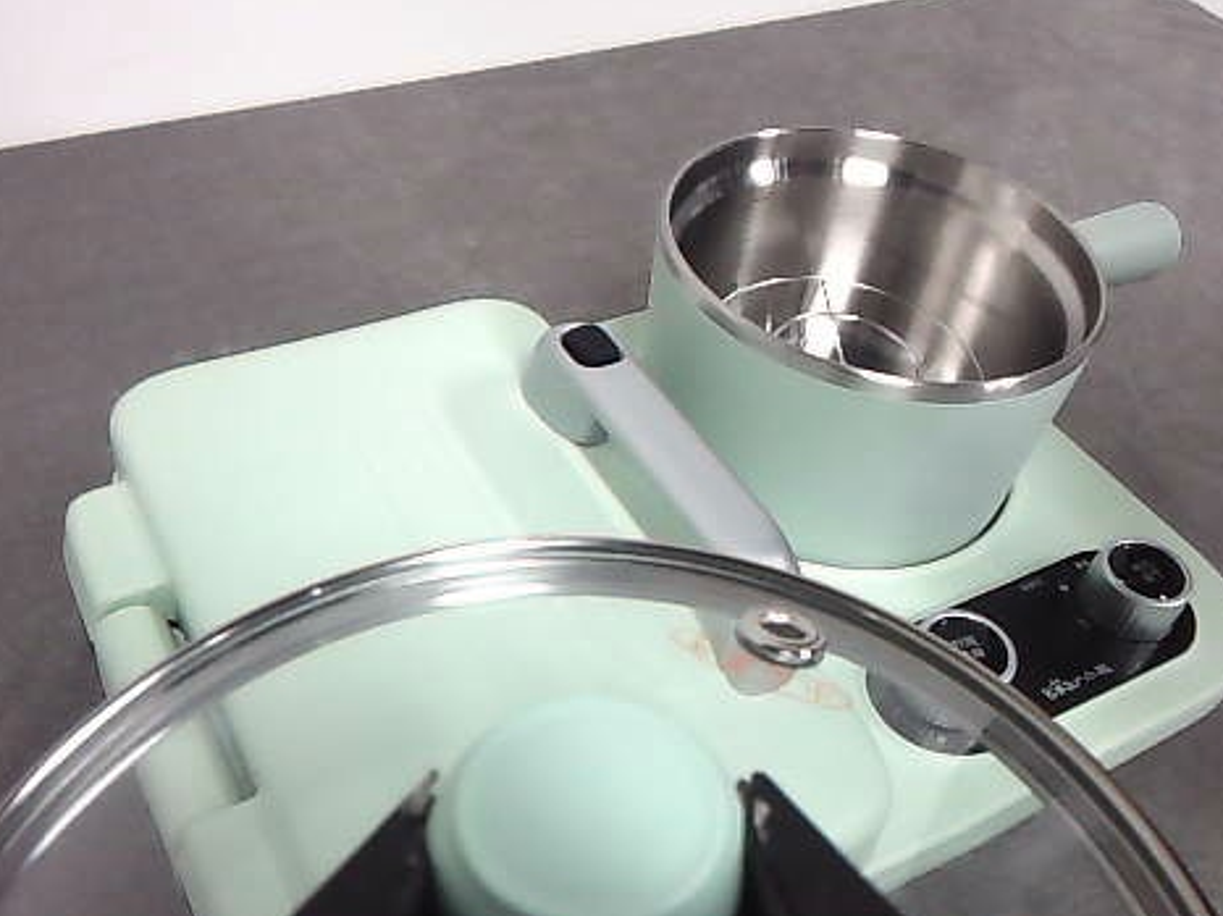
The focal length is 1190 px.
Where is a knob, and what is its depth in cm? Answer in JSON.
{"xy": [1132, 589], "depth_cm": 41.2}
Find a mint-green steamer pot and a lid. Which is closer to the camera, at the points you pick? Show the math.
Mint-green steamer pot: pixel (875, 318), depth: about 48.2 cm
Lid: pixel (513, 673), depth: about 18.6 cm
Compare the depths: 18.6 < 48.2
Closer: lid
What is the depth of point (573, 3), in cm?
77.0
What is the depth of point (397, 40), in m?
0.725
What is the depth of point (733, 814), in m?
0.109
